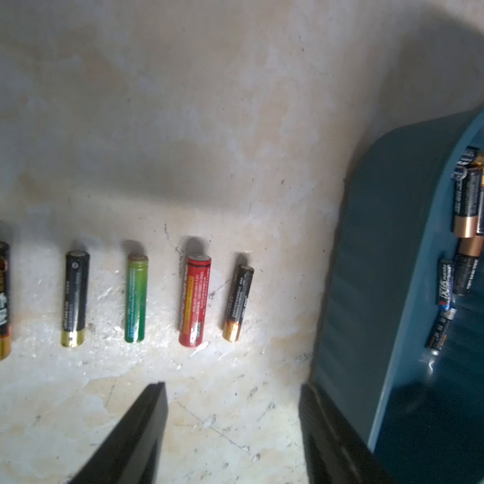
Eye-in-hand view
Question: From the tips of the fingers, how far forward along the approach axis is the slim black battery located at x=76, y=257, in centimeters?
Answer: About 4.3 centimeters along the axis.

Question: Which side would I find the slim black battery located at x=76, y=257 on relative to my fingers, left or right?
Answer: Hmm, left.

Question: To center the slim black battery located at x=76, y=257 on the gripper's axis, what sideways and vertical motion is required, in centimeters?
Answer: The gripper should go 7.3 centimeters to the left and 2.8 centimeters up.

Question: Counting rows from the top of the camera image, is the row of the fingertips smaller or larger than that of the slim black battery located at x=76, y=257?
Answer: The row number is larger for the fingertips.

